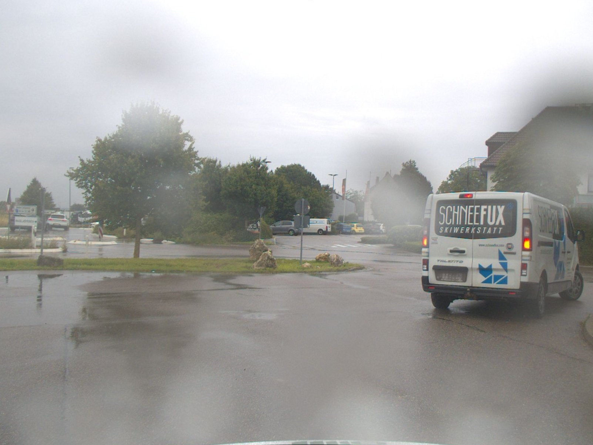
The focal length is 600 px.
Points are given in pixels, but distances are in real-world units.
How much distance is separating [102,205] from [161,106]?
13.5ft

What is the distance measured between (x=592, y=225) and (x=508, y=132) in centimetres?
2826

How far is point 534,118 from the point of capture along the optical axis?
55.5 metres

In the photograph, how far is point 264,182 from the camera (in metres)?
47.4

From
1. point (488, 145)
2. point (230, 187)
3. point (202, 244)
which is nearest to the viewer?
point (202, 244)

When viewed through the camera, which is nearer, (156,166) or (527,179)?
(156,166)

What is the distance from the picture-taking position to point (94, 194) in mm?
22347

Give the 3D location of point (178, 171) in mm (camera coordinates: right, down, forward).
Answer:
(-4274, -1760, 21825)

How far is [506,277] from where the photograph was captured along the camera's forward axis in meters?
9.25

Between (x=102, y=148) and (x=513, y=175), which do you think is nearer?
(x=102, y=148)

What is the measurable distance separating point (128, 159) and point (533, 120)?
1768 inches

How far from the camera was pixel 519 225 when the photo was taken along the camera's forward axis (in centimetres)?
912

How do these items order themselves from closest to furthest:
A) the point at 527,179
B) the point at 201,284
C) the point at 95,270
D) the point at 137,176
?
the point at 201,284 < the point at 95,270 < the point at 137,176 < the point at 527,179

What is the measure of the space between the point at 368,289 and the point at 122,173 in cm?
1109

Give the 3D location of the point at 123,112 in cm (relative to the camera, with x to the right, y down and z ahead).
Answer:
(-628, -379, 2187)

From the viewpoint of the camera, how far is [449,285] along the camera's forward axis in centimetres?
969

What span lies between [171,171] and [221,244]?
22.7m

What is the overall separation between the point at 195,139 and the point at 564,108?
144ft

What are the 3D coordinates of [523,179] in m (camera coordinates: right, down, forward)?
(13.97, -2.54, 36.64)

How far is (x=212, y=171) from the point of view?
52815 millimetres

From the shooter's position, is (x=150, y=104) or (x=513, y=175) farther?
(x=513, y=175)

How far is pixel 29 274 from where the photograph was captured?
1479 centimetres

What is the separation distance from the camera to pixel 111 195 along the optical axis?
20535 millimetres
